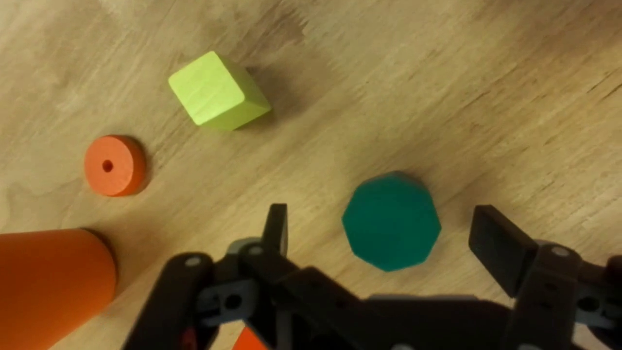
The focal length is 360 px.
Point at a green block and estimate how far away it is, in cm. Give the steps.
Pixel: (391, 224)
Edges: (375, 176), (406, 268)
Apparent span = sqrt((406 - 375)**2 + (268 - 176)**2) = 97 px
Real span ~ 3.9 cm
Depth = focal length * real span / apparent span = 360 * 3.9 / 97 = 14.5 cm
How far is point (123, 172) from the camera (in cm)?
20.8
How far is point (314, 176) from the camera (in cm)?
19.0
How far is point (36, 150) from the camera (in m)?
0.238
